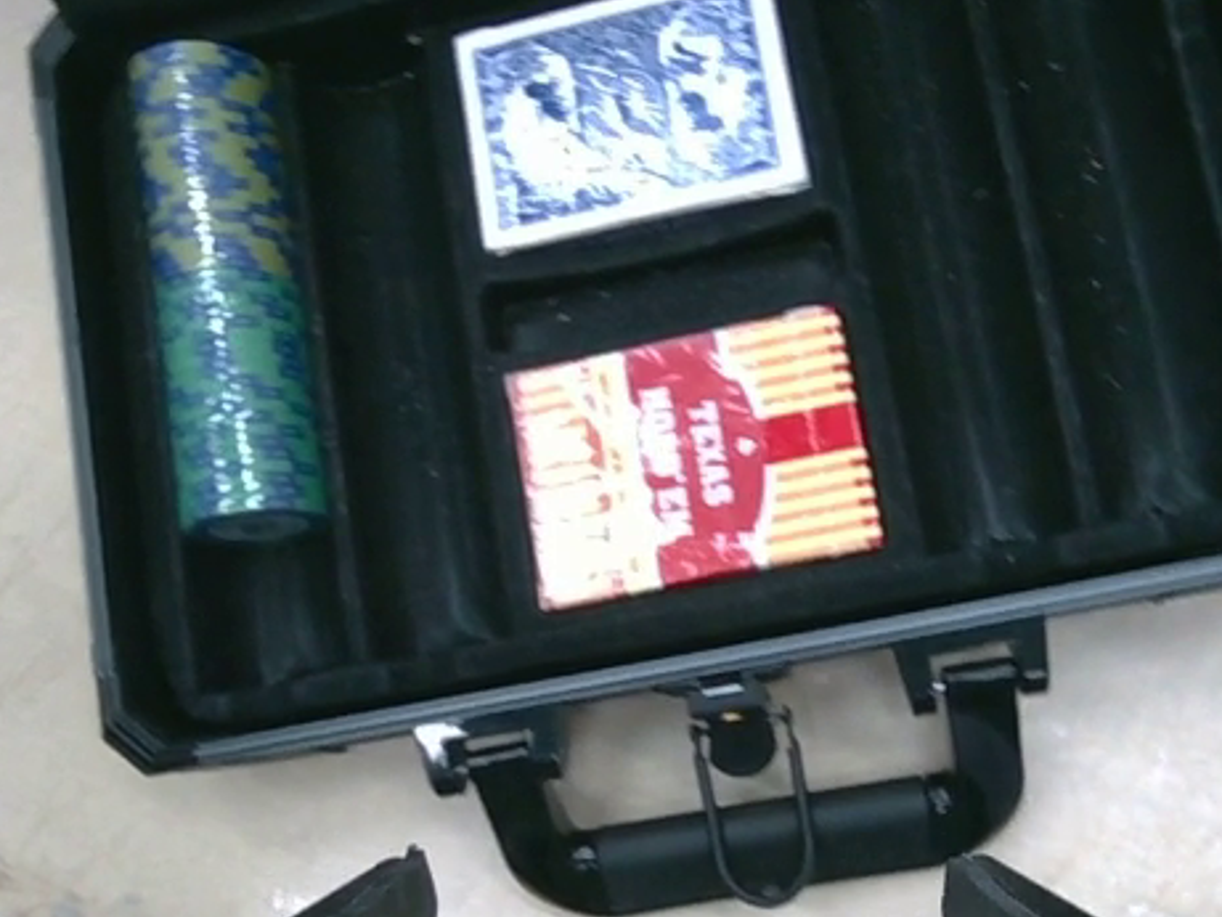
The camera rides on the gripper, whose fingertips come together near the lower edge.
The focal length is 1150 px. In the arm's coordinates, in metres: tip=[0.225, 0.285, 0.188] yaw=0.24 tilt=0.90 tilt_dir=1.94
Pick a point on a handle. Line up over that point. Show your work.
Handle: pixel (759, 849)
Where the gripper would land: (785, 820)
Gap right in the picture ~ -0.007 m
Gap up in the picture ~ -0.008 m
Picture right, in the arm's axes = (cos(yaw), sin(yaw)) = (cos(0.24), sin(0.24)) = (0.971, 0.238)
Picture up, in the arm's axes = (-sin(yaw), cos(yaw)) = (-0.238, 0.971)
Move = gap right * picture right + gap up * picture up = -0.007 * (0.971, 0.238) + (-0.008) * (-0.238, 0.971) = (-0.005, -0.009) m
Goal = tip + move = (0.225, 0.285) + (-0.005, -0.009) = (0.220, 0.276) m
Length of the move = sqrt((-0.005)**2 + (-0.009)**2) = 0.010 m
Already lined up (within 0.02 m)? 0.010 < 0.02, so yes
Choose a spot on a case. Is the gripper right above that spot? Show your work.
Case: pixel (1056, 226)
Where the gripper would land: (785, 820)
Gap right in the picture ~ 0.076 m
Gap up in the picture ~ 0.158 m
Picture right, in the arm's axes = (cos(yaw), sin(yaw)) = (cos(0.24), sin(0.24)) = (0.971, 0.238)
Picture up, in the arm's axes = (-sin(yaw), cos(yaw)) = (-0.238, 0.971)
Move = gap right * picture right + gap up * picture up = 0.076 * (0.971, 0.238) + 0.158 * (-0.238, 0.971) = (0.036, 0.172) m
Goal = tip + move = (0.225, 0.285) + (0.036, 0.172) = (0.261, 0.457) m
Length of the move = sqrt(0.036**2 + 0.172**2) = 0.176 m
Lined up (within 0.02 m)? 0.176 >= 0.02, so no
